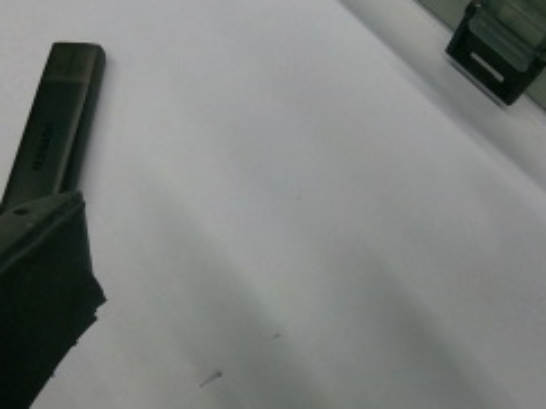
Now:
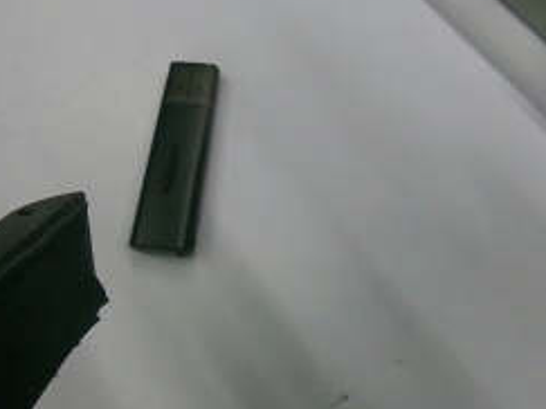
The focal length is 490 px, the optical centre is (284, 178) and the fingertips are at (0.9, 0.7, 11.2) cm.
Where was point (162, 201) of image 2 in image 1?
[32, 178]
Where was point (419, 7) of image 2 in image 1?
out of view
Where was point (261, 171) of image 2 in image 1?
[144, 150]
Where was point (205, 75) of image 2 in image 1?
[88, 54]
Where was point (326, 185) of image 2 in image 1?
[210, 162]
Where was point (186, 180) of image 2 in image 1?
[59, 157]
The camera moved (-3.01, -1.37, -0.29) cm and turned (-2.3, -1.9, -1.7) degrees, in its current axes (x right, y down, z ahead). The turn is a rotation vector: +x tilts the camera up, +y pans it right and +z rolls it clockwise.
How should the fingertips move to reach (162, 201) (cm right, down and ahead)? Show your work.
Match in image 1: (32, 178)
Lens distortion: small
Without the rotation = (32, 178) rotated by (2.3, 1.9, 1.7) degrees = (52, 151)
Shift in x = 52 - 162 = -110 px
Pixels from centre = 52 - 284 = -232 px
Depth = (focal length * move right - pixels from centre * move ahead) / shift = (490 * (-3.01) - (-232) * (-0.29)) / (-110) = (-1474.9 - 67.28) / (-110) = -1542.18 / (-110) = 14.0 cm
Right of the camera = (x - centre x) * depth / focal length = (162 - 284) * 14.0 / 490 = -3.5 cm
Down from the camera = (y - centre y) * depth / focal length = (201 - 178) * 14.0 / 490 = 0.7 cm
Offset = (right, down, depth) - fingertips = (-3.5, 0.7, 14.0) - (0.9, 0.7, 11.2) = (-4.4, 0.0, 2.8) cm
Between the fingers? no
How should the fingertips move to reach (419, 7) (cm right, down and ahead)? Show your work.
Match in image 1: out of view, so can't triangulate
Estimated depth ≈ 17.1 cm
Right of the camera = (x - centre x) * depth / focal length = (419 - 284) * 17.1 / 490 = 4.7 cm
Down from the camera = (y - centre y) * depth / focal length = (7 - 178) * 17.1 / 490 = -6.0 cm
Offset = (right, down, depth) - fingertips = (4.7, -6.0, 17.1) - (0.9, 0.7, 11.2) = (3.8, -6.7, 5.9) cm
Between the fingers? no
